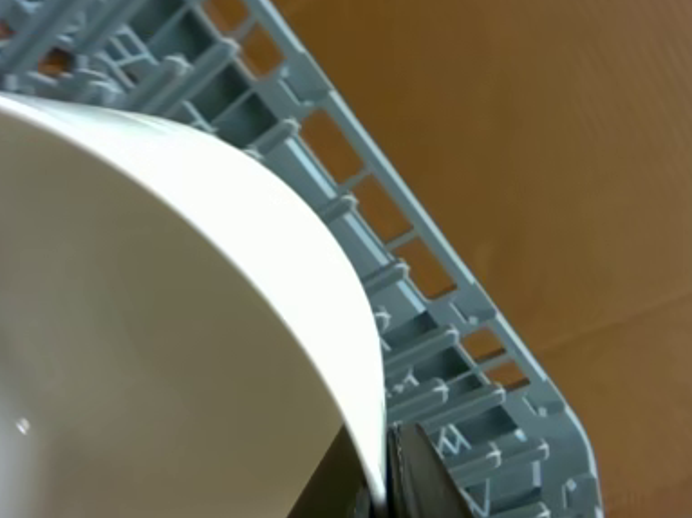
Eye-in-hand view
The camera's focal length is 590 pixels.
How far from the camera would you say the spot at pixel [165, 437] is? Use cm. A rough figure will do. About 14 centimetres.
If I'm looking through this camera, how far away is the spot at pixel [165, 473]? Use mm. About 143 millimetres.
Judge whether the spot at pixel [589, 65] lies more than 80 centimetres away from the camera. No.
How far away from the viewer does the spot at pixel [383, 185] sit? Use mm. About 380 millimetres.
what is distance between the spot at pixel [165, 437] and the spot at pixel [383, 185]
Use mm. About 262 millimetres.
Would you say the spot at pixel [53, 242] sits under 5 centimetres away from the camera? No.
